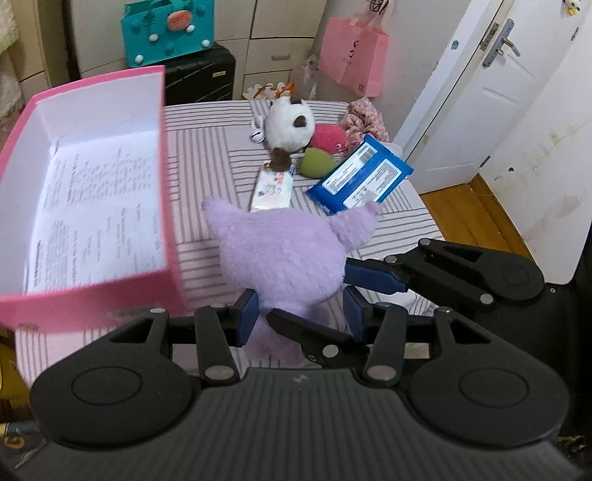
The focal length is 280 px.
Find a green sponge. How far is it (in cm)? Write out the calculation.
Pixel: (317, 162)
Endpoints: (302, 159), (331, 170)
Span in the image = √((331 - 302)² + (170 - 159)²) = 31 px
True span ≈ 4.3 cm
Depth = focal length × true span / span in the image = 280 × 4.3 / 31 = 38.8 cm
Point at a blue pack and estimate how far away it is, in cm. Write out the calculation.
Pixel: (373, 171)
Endpoints: (341, 162), (380, 202)
Span in the image = √((380 - 341)² + (202 - 162)²) = 56 px
True span ≈ 7.3 cm
Depth = focal length × true span / span in the image = 280 × 7.3 / 56 = 36.5 cm
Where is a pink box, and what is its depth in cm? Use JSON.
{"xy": [89, 249], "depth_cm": 24.1}
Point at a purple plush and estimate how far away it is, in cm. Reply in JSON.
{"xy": [288, 254], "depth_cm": 15.1}
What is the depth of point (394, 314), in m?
0.093
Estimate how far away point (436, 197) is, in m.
1.466
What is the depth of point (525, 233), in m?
1.302
